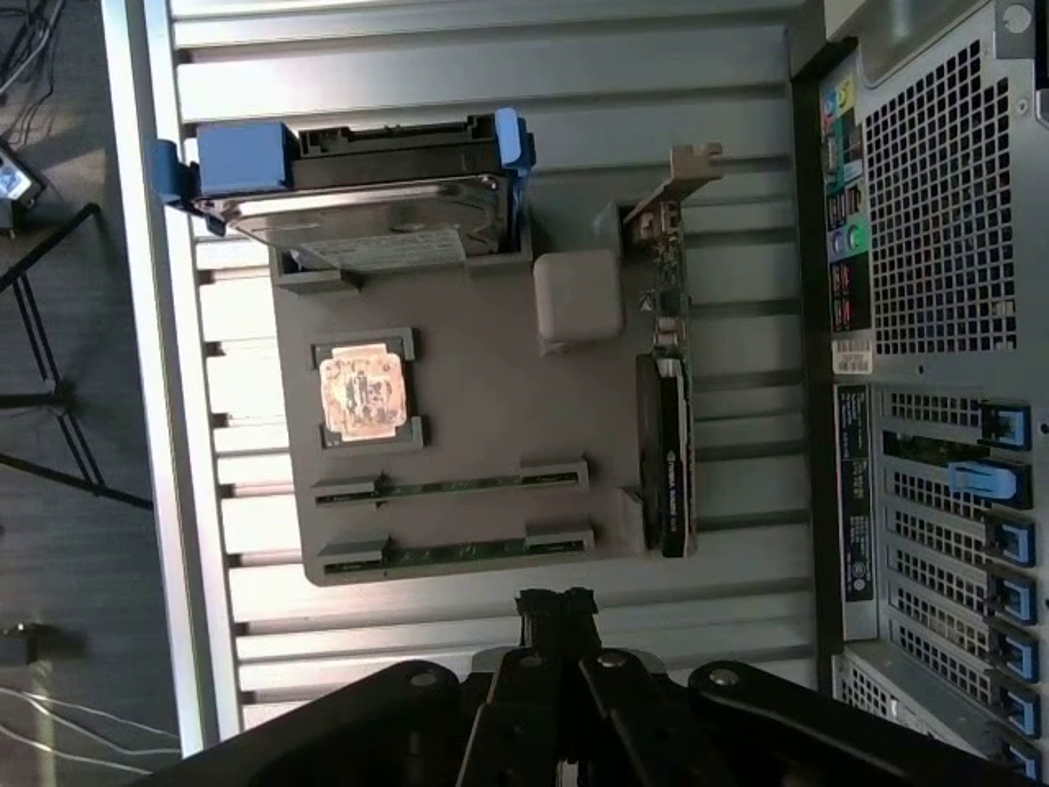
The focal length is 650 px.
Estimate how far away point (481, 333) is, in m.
0.35
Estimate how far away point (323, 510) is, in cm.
35.2
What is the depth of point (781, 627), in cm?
36.6
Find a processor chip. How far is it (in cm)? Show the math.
Pixel: (363, 376)
Endpoints: (358, 344), (368, 441)
Span in the image = sqrt((368 - 358)**2 + (441 - 344)**2) = 98 px
True span ~ 5.1 cm
Distance from the camera = focal length * true span / span in the image = 650 * 5.1 / 98 = 33.8 cm
